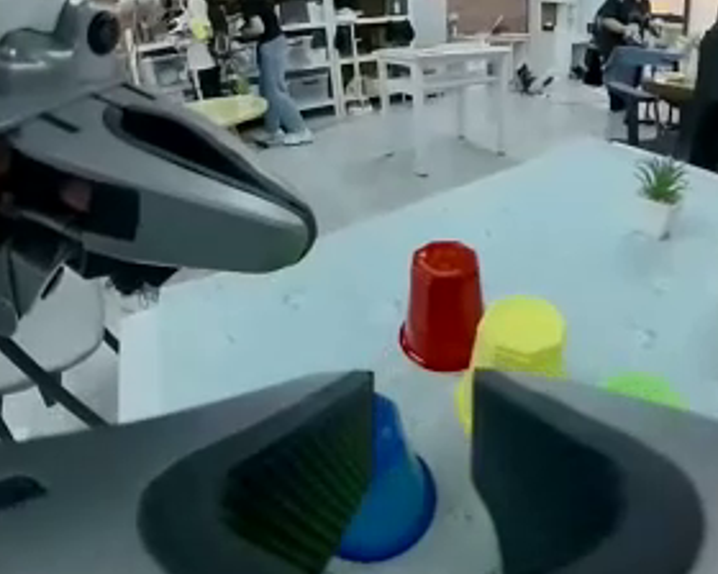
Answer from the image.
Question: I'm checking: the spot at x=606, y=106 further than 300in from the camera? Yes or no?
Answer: no

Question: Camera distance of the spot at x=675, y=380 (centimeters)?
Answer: 23cm from the camera.

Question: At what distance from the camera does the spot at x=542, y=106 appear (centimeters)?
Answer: Somewhere near 358cm.

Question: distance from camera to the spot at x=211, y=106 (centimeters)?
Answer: Looks like 149cm.

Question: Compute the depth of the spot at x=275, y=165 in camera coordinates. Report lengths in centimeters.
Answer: 294cm from the camera.

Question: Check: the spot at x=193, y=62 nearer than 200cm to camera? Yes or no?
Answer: no

